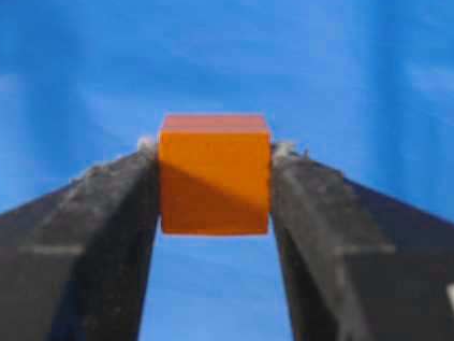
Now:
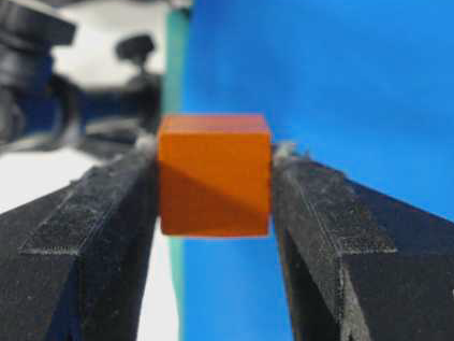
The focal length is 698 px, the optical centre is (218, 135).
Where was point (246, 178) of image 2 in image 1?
moved
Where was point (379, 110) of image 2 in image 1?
[165, 74]
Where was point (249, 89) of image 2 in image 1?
[36, 59]
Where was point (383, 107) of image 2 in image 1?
[169, 71]
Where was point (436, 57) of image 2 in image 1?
[216, 18]
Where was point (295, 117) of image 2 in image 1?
[84, 86]
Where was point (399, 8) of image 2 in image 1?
out of view
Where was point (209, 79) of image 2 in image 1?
out of view
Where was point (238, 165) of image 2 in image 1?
moved
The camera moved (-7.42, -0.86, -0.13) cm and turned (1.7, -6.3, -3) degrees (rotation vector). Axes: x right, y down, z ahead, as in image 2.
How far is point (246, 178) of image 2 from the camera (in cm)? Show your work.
In image 1: it moved, so can't triangulate
Estimated depth ≈ 15.4 cm
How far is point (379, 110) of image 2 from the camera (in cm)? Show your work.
In image 1: (165, 74)
Lens distortion: small
Corrected for the turn = (165, 74) rotated by (-1.7, 6.3, 3) degrees = (245, 94)
Shift in x = 245 - 379 = -134 px
Pixels from centre = 245 - 218 = 27 px
Depth = (focal length · move right - pixels from centre · move ahead) / shift = (698 · (-7.42) - 27 · (-0.13)) / (-134) = (-5179.16 - (-3.51)) / (-134) = -5175.65 / (-134) = 38.6 cm
